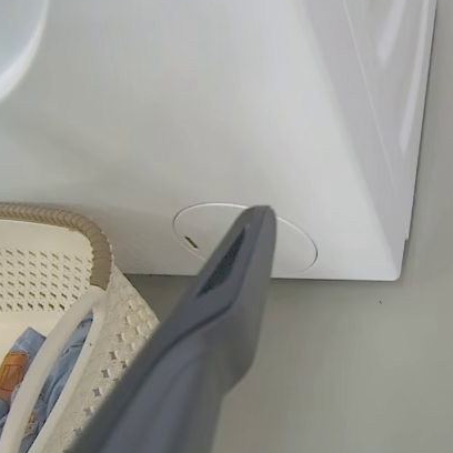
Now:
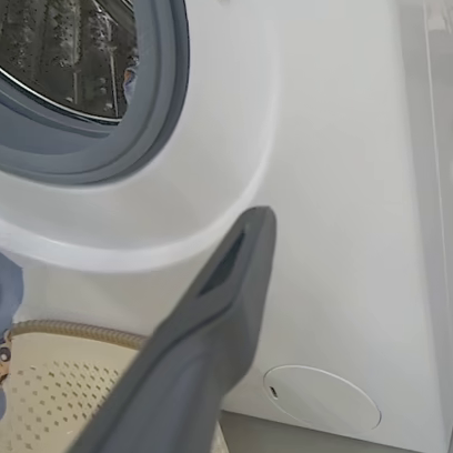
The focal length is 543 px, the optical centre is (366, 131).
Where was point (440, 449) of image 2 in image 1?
[391, 272]
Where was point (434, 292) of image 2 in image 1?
[340, 78]
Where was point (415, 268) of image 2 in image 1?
[300, 39]
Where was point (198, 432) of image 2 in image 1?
on the gripper
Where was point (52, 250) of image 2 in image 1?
out of view
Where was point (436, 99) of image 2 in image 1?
out of view
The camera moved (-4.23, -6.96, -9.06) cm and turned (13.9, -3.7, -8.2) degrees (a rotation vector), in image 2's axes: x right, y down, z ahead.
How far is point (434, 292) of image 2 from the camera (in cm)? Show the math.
Same point in image 1: (340, 78)
Lens distortion: small
With the camera's turn undone = (340, 78) rotated by (-13.9, 3.7, 8.2) degrees = (373, 209)
Shift in y = 209 - 292 = -83 px
Pixels from centre = 209 - 131 = 78 px
Depth = (focal length * move down - pixels from centre * move ahead) / shift = (543 * (-6.96) - 78 * (-9.06)) / (-83) = (-3779.28 - (-706.68)) / (-83) = -3072.6 / (-83) = 37.0 cm
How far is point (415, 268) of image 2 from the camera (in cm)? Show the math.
Same point in image 1: (300, 39)
Lens distortion: small
With the camera's turn undone = (300, 39) rotated by (-13.9, 3.7, 8.2) degrees = (340, 166)
Shift in y = 166 - 268 = -102 px
Pixels from centre = 166 - 131 = 35 px
Depth = (focal length * move down - pixels from centre * move ahead) / shift = (543 * (-6.96) - 35 * (-9.06)) / (-102) = (-3779.28 - (-317.1)) / (-102) = -3462.18 / (-102) = 33.9 cm
